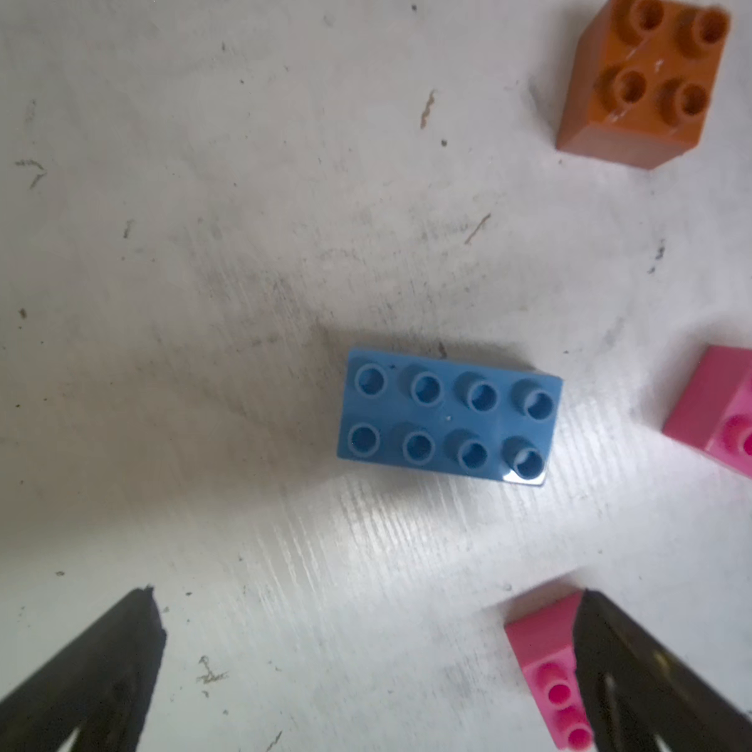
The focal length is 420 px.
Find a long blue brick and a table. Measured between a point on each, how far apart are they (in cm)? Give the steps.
Long blue brick: pixel (450, 417), depth ≈ 12.4 cm
Table: pixel (93, 261), depth ≈ 13.8 cm
Difference in the image plane ≈ 12.4 cm
Depth difference = 13.8 - 12.4 = 1.4 cm
Total distance = sqrt(difference in the image plane^2 + depth difference^2) = sqrt(12.4^2 + 1.4^2) = 12.5 cm
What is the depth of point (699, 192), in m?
0.132
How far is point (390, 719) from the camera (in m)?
0.158
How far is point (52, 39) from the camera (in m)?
0.129
